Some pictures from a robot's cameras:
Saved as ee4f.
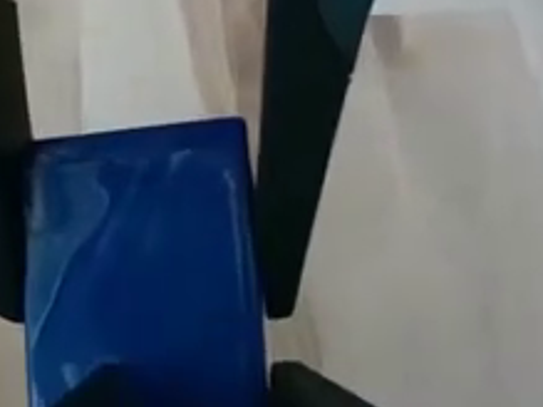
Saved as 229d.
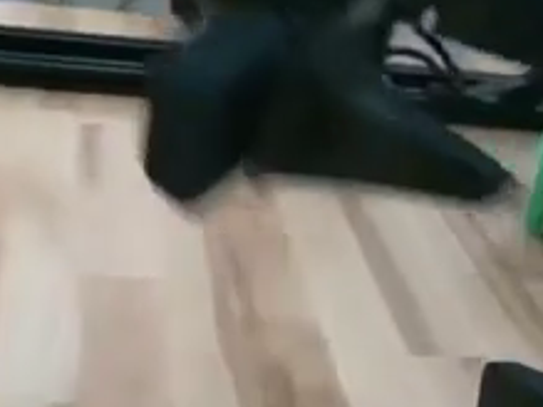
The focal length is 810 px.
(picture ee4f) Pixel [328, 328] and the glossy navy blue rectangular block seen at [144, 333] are 4.0 inches apart.
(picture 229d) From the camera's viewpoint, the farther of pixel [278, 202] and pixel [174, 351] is pixel [278, 202].
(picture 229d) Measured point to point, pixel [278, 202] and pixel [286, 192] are 0.7 inches apart.
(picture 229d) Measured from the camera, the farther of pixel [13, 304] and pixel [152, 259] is pixel [152, 259].
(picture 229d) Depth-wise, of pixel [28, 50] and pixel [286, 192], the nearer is pixel [286, 192].
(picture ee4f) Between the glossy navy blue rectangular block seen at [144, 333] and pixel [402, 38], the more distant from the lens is pixel [402, 38].
